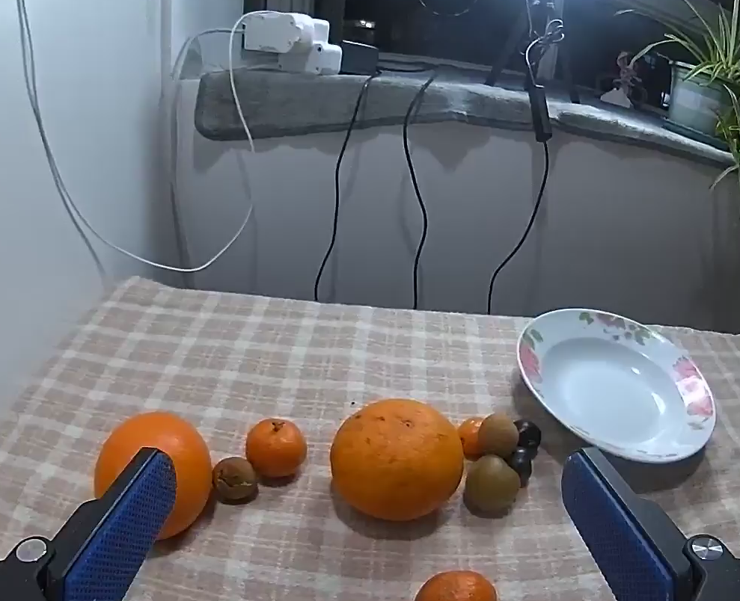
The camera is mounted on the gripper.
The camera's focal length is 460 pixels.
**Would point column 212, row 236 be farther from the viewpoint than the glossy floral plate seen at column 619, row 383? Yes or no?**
yes

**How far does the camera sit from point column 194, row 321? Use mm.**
393 mm.

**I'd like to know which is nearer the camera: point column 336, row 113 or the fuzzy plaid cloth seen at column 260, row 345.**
Should be the fuzzy plaid cloth seen at column 260, row 345.

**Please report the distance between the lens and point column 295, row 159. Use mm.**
Looks like 547 mm.

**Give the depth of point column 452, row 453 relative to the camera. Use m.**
Looks like 0.232 m.

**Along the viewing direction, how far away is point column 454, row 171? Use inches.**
Roughly 21.6 in.

